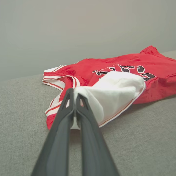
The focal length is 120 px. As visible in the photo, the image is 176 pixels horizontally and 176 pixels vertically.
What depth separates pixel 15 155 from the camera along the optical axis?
0.17 meters

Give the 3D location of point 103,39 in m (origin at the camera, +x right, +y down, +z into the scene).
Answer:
(0.078, -0.246, 0.614)

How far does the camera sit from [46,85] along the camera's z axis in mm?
303

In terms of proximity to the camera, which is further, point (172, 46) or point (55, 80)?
point (172, 46)

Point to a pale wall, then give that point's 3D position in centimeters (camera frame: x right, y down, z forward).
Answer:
[60, 29], at (-12.2, -26.1, 50.8)

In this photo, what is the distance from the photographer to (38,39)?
1.643 ft

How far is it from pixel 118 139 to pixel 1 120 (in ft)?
0.72

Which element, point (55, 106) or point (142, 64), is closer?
point (55, 106)

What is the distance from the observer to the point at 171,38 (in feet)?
2.52

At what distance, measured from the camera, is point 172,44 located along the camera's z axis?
2.637 feet

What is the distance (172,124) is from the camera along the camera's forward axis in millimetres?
228

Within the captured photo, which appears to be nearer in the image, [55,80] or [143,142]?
[143,142]

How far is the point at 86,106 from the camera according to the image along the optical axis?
88mm

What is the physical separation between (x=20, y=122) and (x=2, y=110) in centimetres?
6.1

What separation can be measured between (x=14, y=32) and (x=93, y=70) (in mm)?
385

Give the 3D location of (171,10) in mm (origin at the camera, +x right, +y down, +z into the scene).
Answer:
(433, -402, 647)

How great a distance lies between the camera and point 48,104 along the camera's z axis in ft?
0.82

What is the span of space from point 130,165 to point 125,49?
0.64 m
